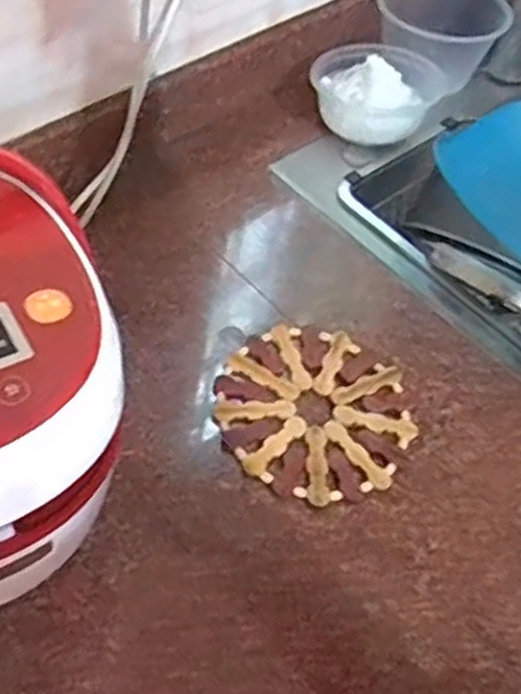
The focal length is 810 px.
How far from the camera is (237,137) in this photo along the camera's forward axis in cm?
85.1

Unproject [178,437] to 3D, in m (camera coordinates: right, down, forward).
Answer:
(-0.067, 0.070, 0.632)

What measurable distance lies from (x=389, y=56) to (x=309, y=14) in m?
0.10

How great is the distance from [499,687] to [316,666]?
121mm

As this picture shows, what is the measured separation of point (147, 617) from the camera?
21.77 inches

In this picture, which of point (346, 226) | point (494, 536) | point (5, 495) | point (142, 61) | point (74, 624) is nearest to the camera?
point (5, 495)

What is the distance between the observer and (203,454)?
62.8cm

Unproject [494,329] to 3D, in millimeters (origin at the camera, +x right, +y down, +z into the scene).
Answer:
(203, -18, 746)

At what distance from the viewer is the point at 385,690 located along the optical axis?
0.56 meters

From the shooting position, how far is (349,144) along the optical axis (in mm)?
858

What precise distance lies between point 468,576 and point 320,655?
0.411ft

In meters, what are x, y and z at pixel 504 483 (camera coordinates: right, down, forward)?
(0.185, 0.104, 0.658)

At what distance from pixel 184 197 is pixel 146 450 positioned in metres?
0.28

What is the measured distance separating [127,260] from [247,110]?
242 mm

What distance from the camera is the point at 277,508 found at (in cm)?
61.3

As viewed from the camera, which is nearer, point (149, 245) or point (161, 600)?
point (161, 600)

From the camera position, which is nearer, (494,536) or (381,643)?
(381,643)

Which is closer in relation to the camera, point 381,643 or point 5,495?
point 5,495

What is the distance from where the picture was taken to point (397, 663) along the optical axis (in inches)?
22.33

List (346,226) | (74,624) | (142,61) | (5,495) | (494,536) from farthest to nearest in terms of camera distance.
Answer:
(346,226)
(142,61)
(494,536)
(74,624)
(5,495)

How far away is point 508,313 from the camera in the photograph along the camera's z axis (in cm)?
73.9

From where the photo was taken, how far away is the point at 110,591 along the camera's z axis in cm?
55.7

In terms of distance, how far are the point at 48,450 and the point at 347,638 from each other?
0.915ft
